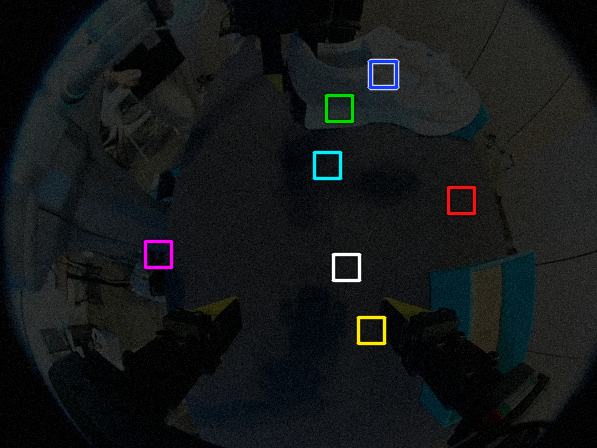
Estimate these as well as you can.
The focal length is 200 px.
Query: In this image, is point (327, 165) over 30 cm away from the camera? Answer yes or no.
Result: Yes
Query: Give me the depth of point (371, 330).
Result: 36.2 cm
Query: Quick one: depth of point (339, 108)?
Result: 19.6 cm
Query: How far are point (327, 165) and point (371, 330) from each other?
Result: 38.3 cm
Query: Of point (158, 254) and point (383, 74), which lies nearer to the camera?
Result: Point (383, 74)
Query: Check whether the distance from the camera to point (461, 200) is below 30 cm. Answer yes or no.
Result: No
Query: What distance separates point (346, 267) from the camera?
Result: 39.3 cm
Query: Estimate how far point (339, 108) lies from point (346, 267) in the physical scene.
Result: 29.7 cm
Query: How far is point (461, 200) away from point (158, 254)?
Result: 130.6 cm
